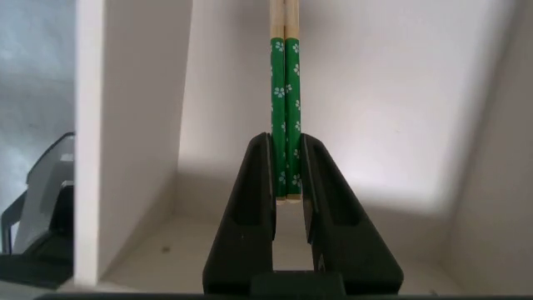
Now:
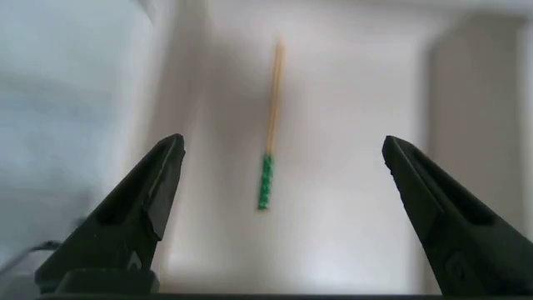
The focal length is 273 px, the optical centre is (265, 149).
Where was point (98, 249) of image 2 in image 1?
on the gripper
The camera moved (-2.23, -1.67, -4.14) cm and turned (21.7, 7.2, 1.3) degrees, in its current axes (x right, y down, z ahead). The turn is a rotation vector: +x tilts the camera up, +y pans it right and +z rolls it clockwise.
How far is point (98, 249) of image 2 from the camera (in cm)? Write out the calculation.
In image 1: it moves with the camera, so can't triangulate
Estimated depth ≈ 7.2 cm
